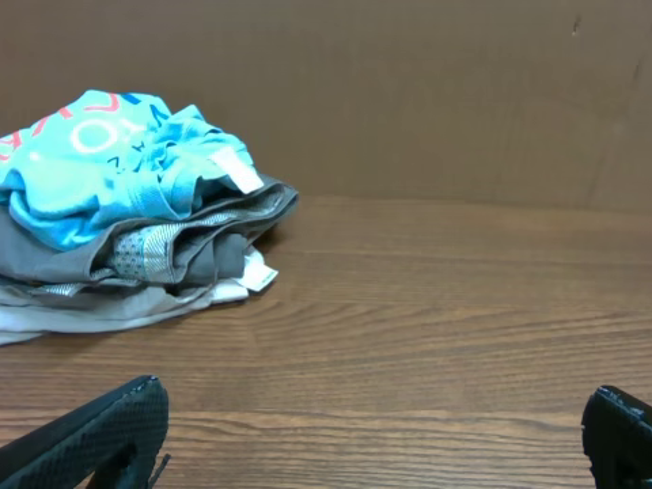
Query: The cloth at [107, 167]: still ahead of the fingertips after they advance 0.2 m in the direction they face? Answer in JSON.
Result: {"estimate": true}
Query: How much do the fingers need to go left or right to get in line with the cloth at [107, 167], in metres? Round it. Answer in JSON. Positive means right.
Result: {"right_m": -0.21}
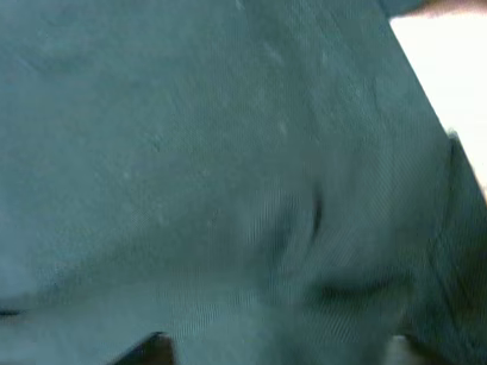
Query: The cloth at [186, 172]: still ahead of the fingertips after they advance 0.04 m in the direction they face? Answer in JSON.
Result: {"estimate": true}
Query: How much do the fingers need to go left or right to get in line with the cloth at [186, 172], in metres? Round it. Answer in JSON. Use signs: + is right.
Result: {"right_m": -0.04}
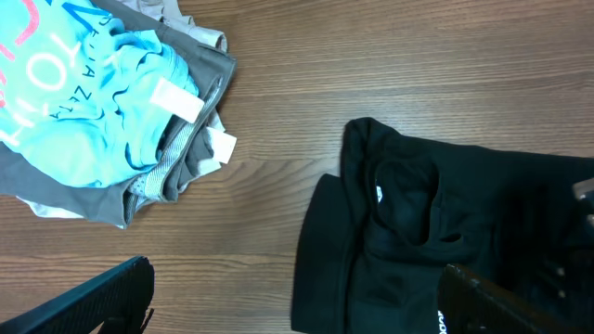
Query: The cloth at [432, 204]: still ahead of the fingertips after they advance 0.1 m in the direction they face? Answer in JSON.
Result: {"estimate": true}
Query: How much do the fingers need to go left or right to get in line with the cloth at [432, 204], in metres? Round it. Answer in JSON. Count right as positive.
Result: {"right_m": 0.16}
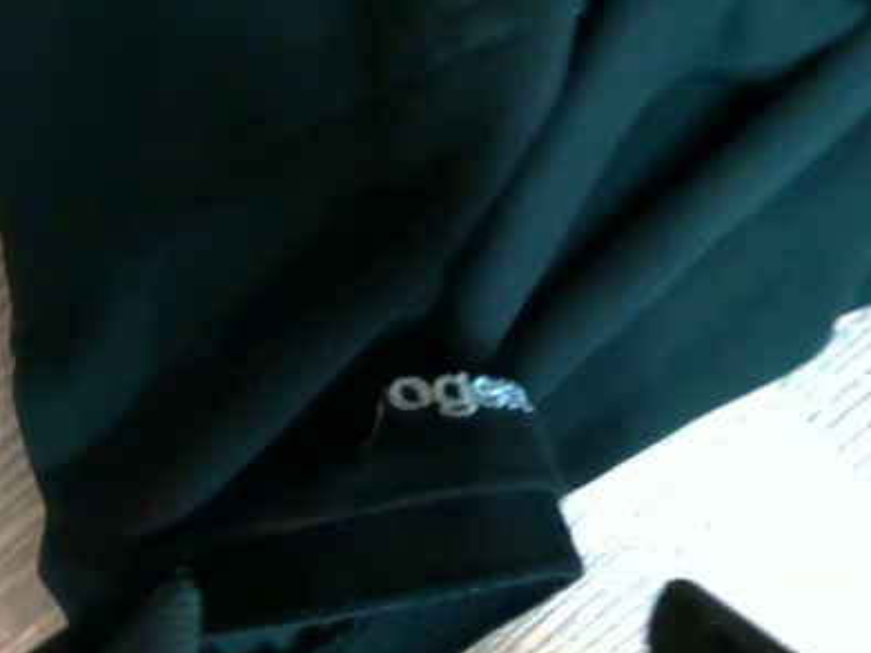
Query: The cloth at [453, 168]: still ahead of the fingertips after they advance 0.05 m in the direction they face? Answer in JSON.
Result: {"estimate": false}
